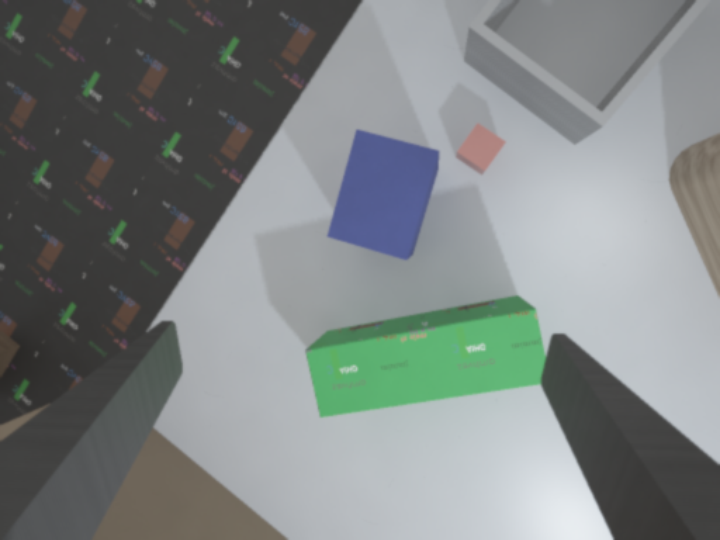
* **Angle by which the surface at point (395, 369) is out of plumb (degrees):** 90 degrees
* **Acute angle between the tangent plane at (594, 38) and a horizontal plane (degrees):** 0 degrees
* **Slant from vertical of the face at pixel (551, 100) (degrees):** 0 degrees
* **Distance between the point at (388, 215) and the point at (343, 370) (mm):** 103 millimeters
